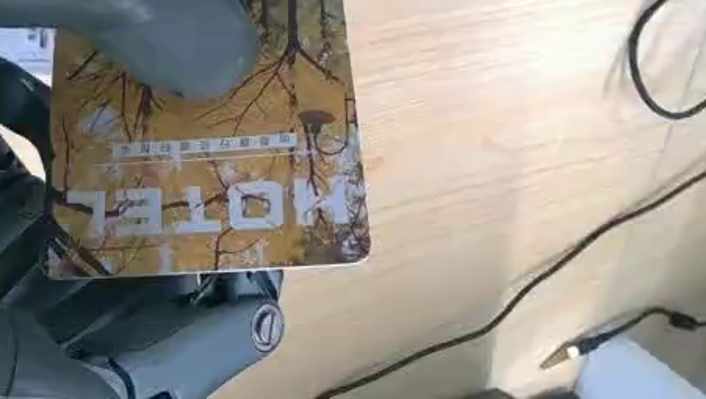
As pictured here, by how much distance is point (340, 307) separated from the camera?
0.430m

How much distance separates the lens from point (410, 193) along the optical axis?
0.419 metres

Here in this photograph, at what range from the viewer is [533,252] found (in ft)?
1.779

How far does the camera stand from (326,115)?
0.123 meters

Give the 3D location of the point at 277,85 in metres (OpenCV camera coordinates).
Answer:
(-0.014, -0.021, 0.122)

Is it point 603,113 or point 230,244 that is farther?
point 603,113

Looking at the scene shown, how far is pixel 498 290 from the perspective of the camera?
53.9 centimetres

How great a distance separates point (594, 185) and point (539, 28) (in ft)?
0.561

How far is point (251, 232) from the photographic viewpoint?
0.118 m

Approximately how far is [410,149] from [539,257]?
0.201 metres

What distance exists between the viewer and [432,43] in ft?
1.205

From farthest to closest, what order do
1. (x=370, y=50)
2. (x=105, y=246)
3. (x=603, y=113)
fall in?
(x=603, y=113)
(x=370, y=50)
(x=105, y=246)

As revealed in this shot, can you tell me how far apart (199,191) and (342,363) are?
1.184 ft

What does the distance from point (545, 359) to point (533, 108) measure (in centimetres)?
27.9

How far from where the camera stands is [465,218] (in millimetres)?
467

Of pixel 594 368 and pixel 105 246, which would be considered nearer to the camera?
pixel 105 246

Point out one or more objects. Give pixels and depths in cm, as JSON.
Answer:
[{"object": "card", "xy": [207, 174], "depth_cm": 11.8}]

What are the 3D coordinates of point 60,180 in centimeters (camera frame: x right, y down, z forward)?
(-5.2, -0.3, 11.4)
